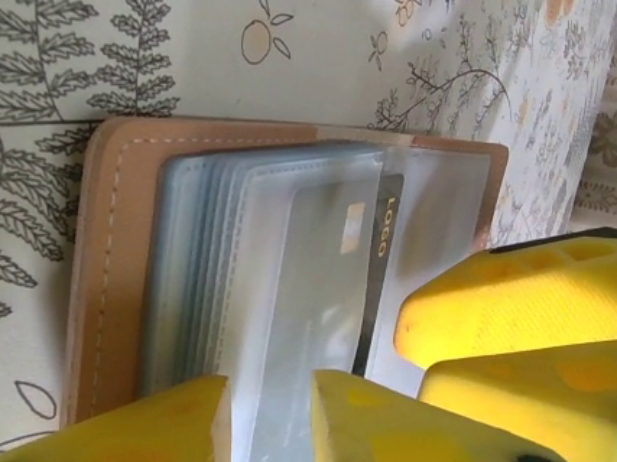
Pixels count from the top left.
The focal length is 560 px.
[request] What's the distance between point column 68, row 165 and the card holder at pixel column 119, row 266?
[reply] 1.6 cm or so.
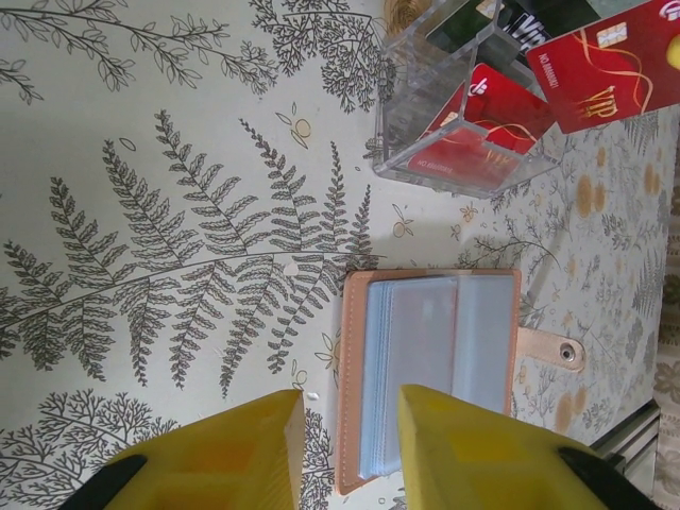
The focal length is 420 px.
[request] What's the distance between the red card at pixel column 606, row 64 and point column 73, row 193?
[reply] 18.8 cm or so.
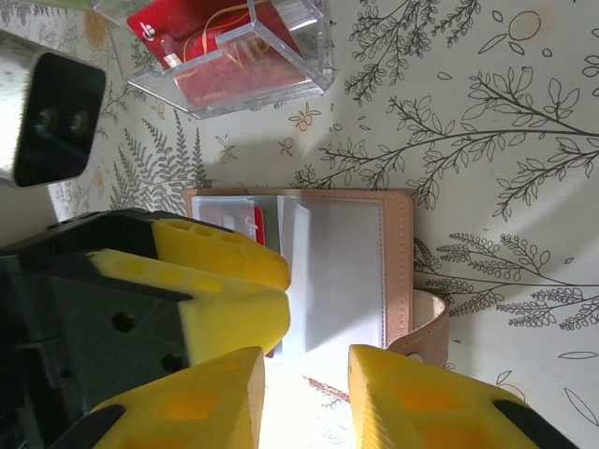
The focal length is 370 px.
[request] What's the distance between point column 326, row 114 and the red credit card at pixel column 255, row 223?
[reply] 6.7 cm or so.
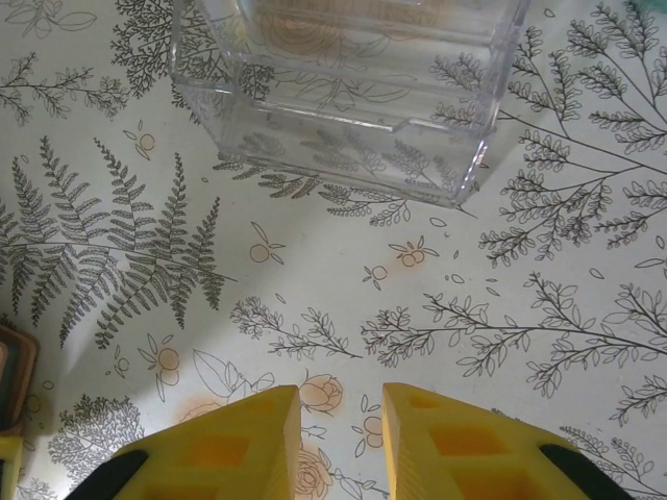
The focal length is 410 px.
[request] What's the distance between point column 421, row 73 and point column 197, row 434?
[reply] 14.6 cm or so.
